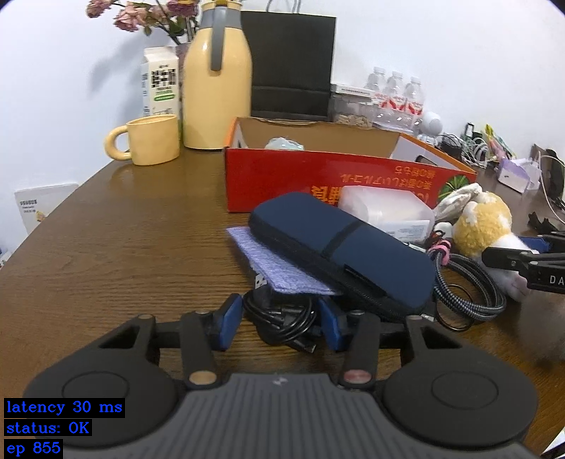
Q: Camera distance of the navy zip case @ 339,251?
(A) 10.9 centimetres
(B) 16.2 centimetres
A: B
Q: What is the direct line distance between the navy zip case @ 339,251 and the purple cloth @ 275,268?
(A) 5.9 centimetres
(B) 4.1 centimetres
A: B
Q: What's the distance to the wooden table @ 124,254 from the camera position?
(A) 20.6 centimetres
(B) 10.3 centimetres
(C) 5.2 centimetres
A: A
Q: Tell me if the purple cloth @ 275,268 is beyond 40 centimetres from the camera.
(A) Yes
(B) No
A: B
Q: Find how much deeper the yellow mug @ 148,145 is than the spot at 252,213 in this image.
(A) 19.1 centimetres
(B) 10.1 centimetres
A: A
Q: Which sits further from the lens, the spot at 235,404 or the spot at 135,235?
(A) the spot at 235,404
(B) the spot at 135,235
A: B
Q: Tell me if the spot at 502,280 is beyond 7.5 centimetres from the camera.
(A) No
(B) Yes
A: B
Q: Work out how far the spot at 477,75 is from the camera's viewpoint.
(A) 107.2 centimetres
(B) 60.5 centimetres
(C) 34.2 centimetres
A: B
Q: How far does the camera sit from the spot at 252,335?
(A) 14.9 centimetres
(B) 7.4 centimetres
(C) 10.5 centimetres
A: A
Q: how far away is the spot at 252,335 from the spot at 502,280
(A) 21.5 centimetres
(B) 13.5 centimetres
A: A
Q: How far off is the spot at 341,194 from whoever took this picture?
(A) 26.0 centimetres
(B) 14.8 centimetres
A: A
